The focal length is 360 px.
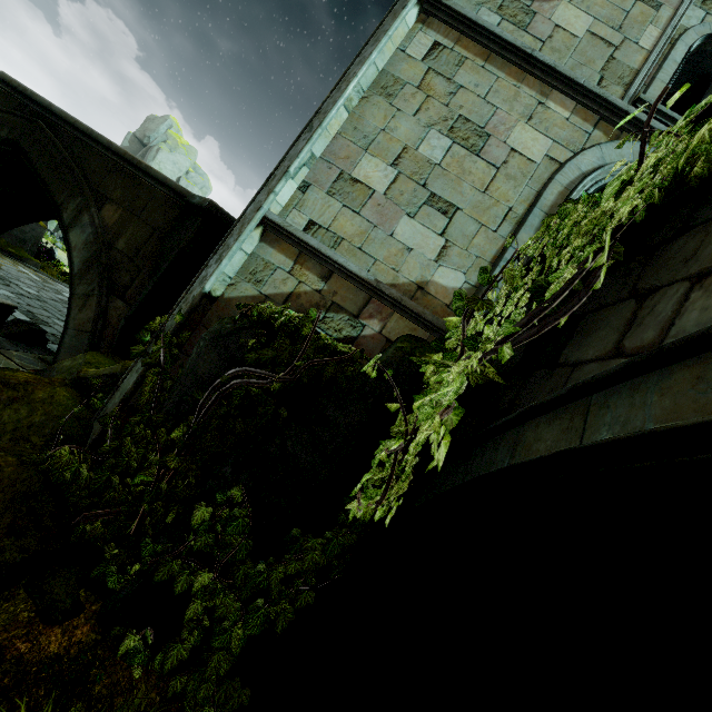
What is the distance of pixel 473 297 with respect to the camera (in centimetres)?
315

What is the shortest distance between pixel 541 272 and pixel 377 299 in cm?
241

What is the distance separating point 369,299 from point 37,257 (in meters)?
23.7

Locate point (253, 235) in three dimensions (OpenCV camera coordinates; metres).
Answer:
(-1.54, -1.80, 5.31)

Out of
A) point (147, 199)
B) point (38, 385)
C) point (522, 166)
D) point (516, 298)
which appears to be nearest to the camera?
point (516, 298)

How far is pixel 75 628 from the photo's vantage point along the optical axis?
337cm

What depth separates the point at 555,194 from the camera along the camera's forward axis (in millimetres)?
5500

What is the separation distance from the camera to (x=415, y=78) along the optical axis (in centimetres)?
571

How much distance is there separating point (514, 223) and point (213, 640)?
6453 mm

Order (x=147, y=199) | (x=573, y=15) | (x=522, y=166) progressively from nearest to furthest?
(x=522, y=166), (x=573, y=15), (x=147, y=199)

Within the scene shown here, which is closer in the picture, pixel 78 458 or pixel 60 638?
pixel 60 638

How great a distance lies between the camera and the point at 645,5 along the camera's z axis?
20.3 feet

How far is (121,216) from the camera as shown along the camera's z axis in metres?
7.94

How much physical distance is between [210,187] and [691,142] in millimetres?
55749

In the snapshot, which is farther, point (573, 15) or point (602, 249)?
point (573, 15)

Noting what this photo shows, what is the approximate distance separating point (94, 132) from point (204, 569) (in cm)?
944

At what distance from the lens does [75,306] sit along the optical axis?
7574 millimetres

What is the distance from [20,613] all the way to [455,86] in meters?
8.57

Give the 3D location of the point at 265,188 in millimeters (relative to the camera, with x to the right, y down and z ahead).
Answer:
(-1417, -2616, 5562)

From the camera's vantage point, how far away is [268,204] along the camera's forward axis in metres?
5.25

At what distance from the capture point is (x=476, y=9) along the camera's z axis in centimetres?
611

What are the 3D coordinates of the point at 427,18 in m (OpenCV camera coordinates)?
(1.18, -5.53, 5.83)

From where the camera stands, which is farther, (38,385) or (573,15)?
(573,15)
